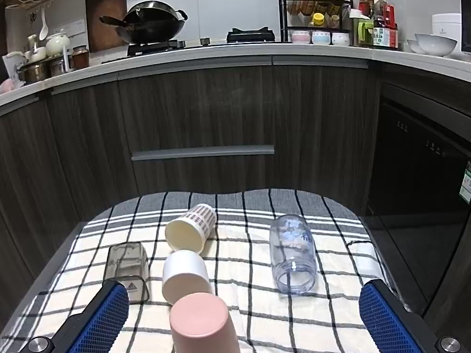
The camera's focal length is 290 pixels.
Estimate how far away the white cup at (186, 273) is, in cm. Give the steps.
True span ≈ 6.3 cm
Opposite edges: (162, 281), (206, 268)
Span in pixels = √((206 - 162)² + (281 - 268)²) = 46 px
Depth = focal length · true span / span in pixels = 290 · 6.3 / 46 = 39.7 cm
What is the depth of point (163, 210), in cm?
63.9
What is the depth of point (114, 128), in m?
1.081
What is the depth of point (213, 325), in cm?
24.8
